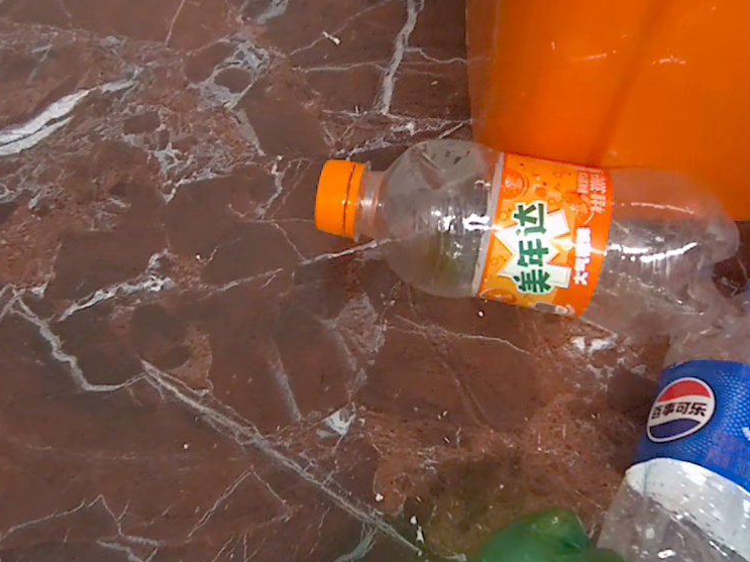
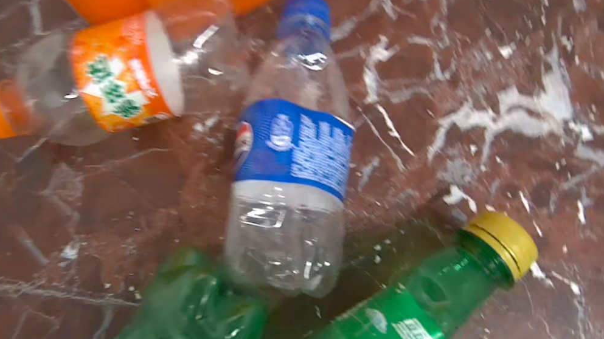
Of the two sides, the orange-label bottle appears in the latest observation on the left.
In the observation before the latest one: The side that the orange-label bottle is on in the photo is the right.
